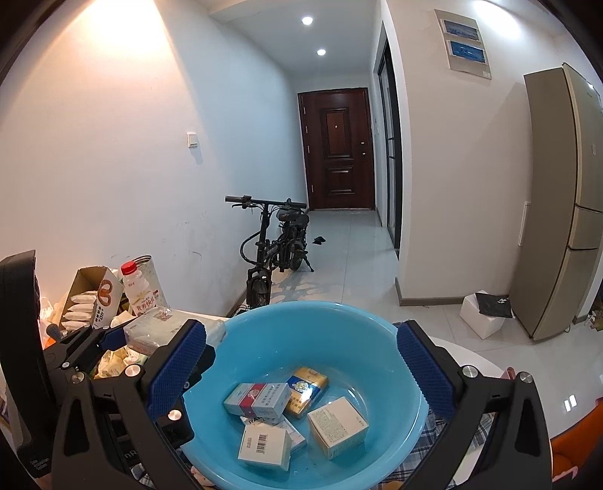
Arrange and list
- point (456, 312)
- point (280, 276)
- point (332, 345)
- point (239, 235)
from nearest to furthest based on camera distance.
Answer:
point (332, 345)
point (456, 312)
point (239, 235)
point (280, 276)

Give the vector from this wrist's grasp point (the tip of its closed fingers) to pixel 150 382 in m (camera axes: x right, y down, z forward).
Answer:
(-0.054, 0.008, -0.070)

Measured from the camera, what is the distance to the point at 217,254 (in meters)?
1.491

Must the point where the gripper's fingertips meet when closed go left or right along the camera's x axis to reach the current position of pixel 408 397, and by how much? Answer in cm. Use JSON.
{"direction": "right", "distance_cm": 11.6}

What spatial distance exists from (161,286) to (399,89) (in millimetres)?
1798

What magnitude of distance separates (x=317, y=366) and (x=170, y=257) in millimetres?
1017

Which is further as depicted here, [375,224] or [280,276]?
[375,224]

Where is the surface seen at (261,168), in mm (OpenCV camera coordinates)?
(-390, -843, 2138)

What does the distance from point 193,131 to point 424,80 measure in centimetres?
140.3

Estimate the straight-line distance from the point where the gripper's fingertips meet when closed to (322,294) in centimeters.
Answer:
174.5

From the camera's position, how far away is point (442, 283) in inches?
55.53

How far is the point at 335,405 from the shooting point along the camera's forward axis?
244 millimetres

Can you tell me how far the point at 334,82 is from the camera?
3024 mm

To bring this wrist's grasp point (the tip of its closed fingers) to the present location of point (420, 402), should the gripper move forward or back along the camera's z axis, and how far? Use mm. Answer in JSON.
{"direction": "forward", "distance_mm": 46}

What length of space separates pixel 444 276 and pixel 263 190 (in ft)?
5.801

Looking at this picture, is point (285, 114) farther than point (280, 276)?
Yes

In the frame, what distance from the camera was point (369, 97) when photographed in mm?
2981

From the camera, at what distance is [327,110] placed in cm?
329.2

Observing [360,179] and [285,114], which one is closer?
[285,114]

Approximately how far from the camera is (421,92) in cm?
94.9

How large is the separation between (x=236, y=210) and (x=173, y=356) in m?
1.749

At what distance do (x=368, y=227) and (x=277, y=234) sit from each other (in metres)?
1.417

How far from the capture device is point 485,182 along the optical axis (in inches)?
41.32

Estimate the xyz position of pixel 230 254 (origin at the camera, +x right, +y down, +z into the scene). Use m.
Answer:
(-0.522, 0.002, 1.657)

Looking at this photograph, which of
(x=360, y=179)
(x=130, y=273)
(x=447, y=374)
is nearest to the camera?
(x=447, y=374)

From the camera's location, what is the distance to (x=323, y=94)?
3.175 meters

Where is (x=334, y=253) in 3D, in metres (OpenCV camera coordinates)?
(0.365, -0.014, 2.525)
